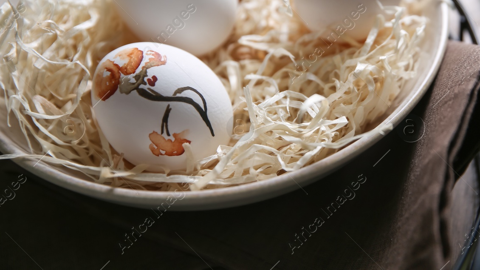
For the spot at (328, 80) and the spot at (158, 135), how much farther from the camera is the first, in millimetres?
Answer:
34 millimetres
Please compute the straight-line distance between the white egg with floral painting at (160, 105) and the spot at (328, 80). Answer in millimetres.
Answer:
66 millimetres
What's the camera depth reading for the spot at (442, 148), in millimetres?
Answer:
205 millimetres
How far do you reckon the spot at (158, 135) is from the spot at (442, 148), in millimetres?
Answer:
94 millimetres
What's the camera depth reading for the white egg with floral painting at (160, 105), in millimetres?
Answer:
212 millimetres
I'd like the distance from the camera to the spot at (63, 203). Answer in millimetres.
Answer:
232 millimetres
